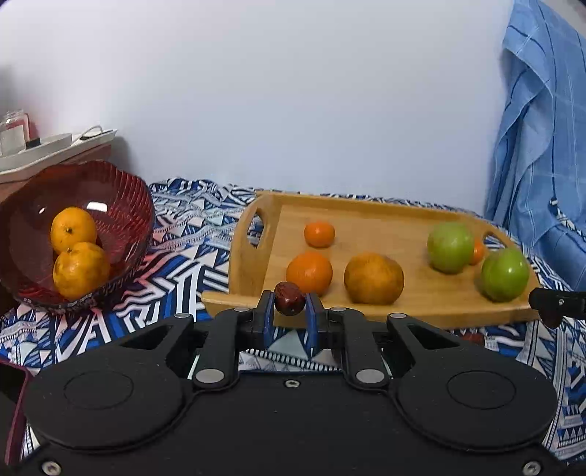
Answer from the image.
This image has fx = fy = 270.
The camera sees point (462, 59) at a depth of 45 centimeters.
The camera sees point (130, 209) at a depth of 29 centimeters.
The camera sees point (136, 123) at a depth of 51 centimeters.
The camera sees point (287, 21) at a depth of 43 centimeters.
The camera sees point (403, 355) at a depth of 7 centimeters.
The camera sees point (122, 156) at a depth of 54 centimeters.
